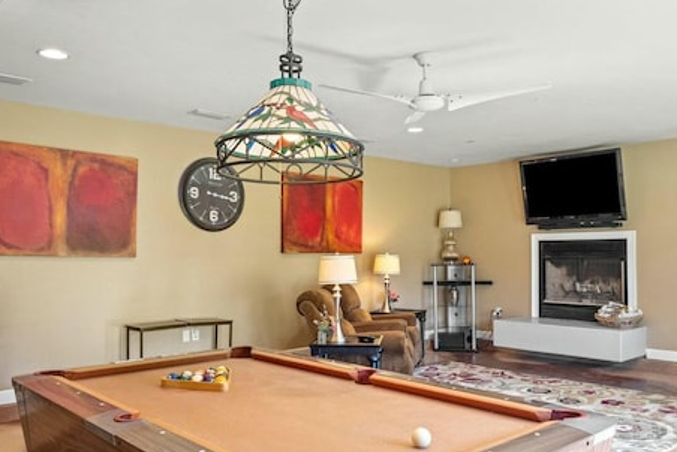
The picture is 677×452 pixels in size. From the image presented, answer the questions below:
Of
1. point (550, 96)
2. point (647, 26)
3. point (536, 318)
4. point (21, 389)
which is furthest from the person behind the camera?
point (536, 318)

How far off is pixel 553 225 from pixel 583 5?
447 cm

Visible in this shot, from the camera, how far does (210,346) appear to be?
5.76 meters

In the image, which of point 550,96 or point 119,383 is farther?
point 550,96

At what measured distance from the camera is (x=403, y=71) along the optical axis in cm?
394

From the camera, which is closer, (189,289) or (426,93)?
(426,93)

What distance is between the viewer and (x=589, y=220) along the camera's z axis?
6.66 m

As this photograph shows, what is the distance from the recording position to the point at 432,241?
26.4ft

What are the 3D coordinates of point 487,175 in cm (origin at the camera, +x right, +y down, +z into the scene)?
(198, -66, 782)

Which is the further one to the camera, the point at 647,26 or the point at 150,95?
the point at 150,95

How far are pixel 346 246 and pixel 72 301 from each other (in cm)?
305

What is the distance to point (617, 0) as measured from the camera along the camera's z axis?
285 cm

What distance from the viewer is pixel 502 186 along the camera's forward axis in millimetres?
7652

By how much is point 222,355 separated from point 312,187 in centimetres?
368

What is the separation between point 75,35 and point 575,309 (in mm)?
5860

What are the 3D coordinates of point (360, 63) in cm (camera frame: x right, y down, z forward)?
(14, -102, 379)

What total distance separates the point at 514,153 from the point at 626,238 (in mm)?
1615

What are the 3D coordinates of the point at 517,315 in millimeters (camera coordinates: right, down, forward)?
(2291, 1140, 7442)

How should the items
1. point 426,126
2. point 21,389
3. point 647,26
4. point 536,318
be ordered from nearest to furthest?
point 21,389 → point 647,26 → point 426,126 → point 536,318

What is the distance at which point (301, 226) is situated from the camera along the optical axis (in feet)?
21.5

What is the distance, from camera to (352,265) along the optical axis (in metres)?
5.29

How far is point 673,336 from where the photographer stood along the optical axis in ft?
20.0

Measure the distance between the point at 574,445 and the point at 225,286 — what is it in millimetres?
4811
